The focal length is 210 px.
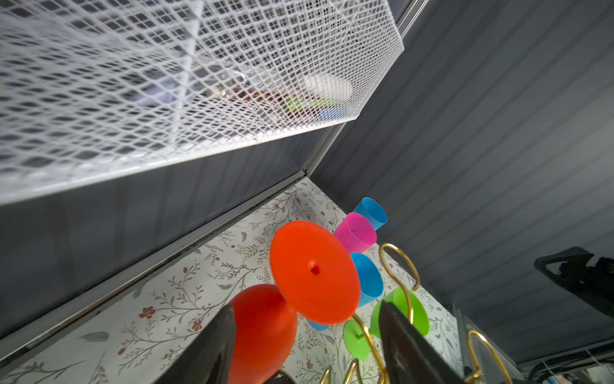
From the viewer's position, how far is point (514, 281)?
68.1 cm

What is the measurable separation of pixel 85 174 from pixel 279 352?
18.3cm

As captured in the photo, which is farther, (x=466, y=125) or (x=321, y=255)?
(x=466, y=125)

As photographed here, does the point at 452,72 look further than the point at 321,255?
Yes

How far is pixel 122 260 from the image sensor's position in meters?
0.351

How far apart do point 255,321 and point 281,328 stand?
0.023 metres

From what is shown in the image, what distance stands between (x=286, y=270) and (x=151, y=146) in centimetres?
10.0

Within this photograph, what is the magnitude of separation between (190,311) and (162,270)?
83 millimetres

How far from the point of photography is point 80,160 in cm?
6.7

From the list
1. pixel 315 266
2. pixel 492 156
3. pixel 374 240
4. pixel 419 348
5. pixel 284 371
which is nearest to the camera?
pixel 419 348

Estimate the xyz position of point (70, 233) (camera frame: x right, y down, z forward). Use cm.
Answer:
(-26.6, 4.3, 24.1)

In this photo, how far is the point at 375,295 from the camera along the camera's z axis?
389 millimetres

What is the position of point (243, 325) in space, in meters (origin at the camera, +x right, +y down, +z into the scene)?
(-0.052, 0.102, 0.175)

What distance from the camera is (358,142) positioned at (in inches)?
30.63

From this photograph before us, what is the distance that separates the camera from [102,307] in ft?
1.014

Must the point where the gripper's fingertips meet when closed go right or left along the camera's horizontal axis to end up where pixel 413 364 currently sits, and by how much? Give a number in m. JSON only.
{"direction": "right", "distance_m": 0.033}

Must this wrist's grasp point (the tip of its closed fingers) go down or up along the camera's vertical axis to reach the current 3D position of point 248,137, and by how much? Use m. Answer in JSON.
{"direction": "up", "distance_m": 0.082}

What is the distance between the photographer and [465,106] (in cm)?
60.5

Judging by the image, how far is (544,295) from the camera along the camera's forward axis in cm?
65.6

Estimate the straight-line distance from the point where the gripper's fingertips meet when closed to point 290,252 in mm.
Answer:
62

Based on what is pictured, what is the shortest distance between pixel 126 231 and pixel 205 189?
0.130 m

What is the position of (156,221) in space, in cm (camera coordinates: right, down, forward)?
(-24.8, 4.5, 35.3)

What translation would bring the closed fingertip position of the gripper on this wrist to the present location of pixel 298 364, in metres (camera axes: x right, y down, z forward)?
(-0.016, 0.247, 0.303)

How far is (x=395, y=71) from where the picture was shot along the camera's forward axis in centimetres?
65.8

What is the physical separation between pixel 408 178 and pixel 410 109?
0.208 m

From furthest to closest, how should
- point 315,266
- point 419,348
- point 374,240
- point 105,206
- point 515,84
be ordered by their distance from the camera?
point 515,84 > point 374,240 > point 105,206 > point 315,266 > point 419,348

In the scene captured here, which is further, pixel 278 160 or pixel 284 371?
pixel 278 160
